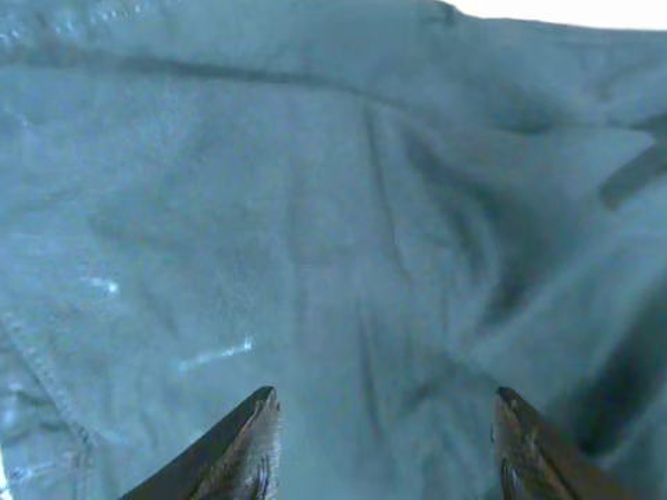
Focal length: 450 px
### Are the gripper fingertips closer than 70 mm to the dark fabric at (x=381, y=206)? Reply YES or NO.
NO.

